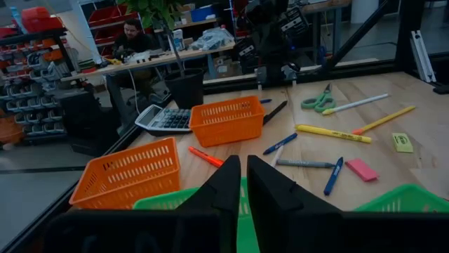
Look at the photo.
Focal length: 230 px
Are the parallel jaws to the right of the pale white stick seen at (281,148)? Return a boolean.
false
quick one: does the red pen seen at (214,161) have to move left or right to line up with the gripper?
right
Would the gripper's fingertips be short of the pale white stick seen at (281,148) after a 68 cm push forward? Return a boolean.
false
